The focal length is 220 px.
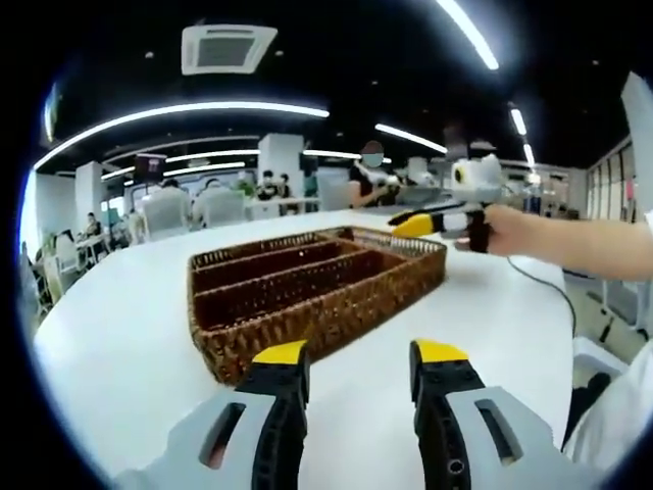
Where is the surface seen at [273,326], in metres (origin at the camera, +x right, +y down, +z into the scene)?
(-0.054, 0.052, 0.140)

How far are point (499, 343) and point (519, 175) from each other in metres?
4.840

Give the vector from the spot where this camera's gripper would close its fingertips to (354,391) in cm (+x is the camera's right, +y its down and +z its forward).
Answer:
(0.6, 5.0, 0.9)

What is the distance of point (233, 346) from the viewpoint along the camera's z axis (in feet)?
0.393

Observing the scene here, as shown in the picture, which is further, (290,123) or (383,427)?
(290,123)

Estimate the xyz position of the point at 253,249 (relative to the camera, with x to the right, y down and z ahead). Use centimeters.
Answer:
(-17.1, -0.5, 35.7)

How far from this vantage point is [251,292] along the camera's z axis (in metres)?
0.210

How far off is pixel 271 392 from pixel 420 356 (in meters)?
0.067

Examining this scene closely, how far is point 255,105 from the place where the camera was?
2.416 metres

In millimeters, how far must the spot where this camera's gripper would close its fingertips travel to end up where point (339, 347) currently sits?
68

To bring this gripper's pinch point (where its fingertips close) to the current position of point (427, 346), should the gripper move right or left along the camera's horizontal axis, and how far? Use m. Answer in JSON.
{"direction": "right", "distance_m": 0.040}

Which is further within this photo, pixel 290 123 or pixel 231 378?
pixel 290 123

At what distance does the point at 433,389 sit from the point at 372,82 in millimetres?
3468

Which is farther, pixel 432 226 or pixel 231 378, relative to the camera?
pixel 432 226

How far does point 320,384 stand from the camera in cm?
13.9

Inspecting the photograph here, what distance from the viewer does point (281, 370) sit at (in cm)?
8.0

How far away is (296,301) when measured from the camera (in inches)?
9.75

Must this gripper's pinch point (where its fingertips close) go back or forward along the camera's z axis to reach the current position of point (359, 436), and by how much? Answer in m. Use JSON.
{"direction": "back", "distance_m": 0.028}

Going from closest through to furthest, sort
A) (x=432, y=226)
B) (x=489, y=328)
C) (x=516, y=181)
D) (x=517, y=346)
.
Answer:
(x=517, y=346) < (x=489, y=328) < (x=432, y=226) < (x=516, y=181)

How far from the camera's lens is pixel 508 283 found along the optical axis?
27.9 cm

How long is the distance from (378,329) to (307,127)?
4472 mm

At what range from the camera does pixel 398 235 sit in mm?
305

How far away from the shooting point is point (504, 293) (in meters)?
0.252

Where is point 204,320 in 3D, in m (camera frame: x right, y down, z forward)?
(-0.148, 0.069, 0.176)

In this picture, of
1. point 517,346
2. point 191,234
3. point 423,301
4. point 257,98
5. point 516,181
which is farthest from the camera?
point 516,181

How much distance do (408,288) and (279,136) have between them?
4.258m

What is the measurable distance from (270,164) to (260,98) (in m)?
1.335
